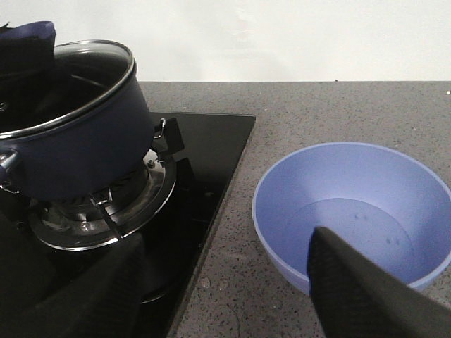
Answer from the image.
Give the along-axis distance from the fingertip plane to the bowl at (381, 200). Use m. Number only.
0.184
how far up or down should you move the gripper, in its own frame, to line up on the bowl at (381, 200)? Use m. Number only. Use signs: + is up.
-0.074
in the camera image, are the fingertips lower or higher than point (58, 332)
higher
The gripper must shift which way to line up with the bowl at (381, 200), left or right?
right
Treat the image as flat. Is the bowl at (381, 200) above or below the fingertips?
above
